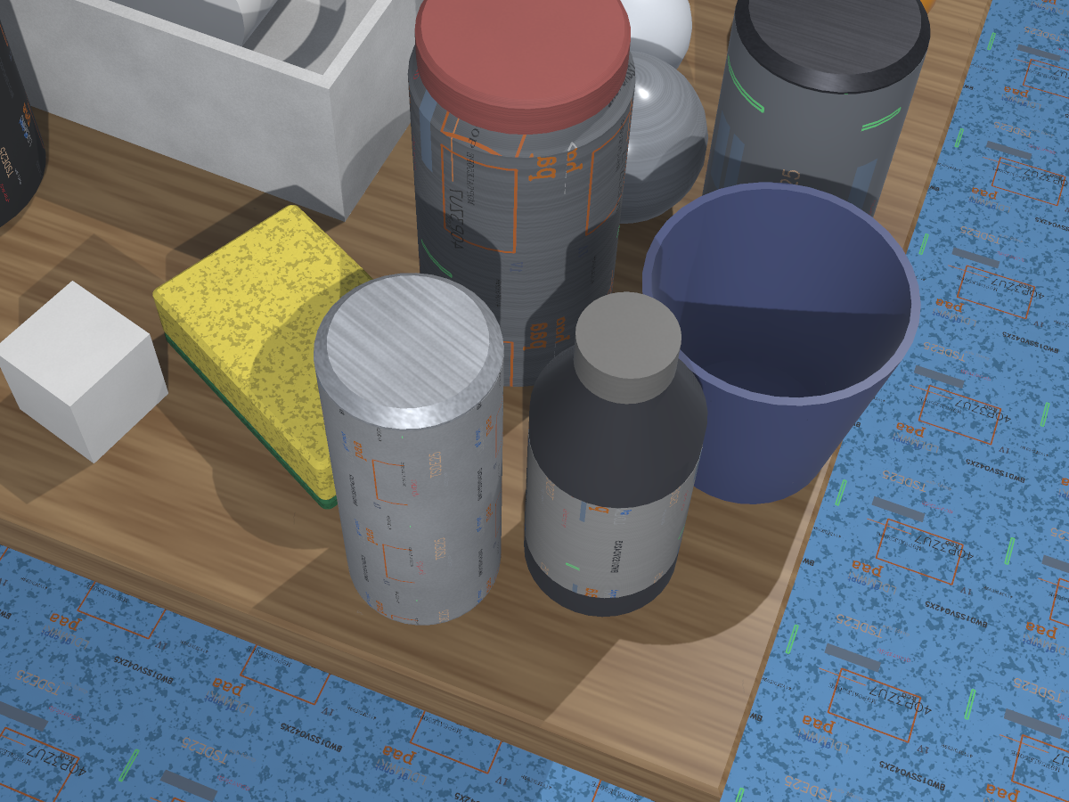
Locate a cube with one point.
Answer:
(83, 371)

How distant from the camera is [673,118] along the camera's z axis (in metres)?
0.580

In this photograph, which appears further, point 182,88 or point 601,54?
point 182,88

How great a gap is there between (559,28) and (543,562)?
0.174 m

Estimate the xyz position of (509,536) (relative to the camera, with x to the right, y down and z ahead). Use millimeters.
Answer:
(-9, 48, 549)

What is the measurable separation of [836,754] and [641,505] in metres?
1.018

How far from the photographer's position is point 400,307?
437 millimetres

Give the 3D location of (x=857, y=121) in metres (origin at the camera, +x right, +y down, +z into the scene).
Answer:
(0.108, -0.094, 0.521)

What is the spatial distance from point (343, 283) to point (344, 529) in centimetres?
10.9

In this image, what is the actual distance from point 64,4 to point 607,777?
349 millimetres

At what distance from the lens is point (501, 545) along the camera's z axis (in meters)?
0.547

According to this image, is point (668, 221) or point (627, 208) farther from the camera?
point (627, 208)

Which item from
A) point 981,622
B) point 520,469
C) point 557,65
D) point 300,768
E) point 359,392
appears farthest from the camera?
point 981,622

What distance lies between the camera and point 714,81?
26.45 inches

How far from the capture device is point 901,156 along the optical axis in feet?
2.136

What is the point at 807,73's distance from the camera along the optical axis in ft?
1.667

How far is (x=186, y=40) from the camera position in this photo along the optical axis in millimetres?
574

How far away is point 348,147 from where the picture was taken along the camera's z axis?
0.600 m

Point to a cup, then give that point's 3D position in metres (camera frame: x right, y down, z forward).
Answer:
(781, 327), at (0.091, -0.027, 0.571)
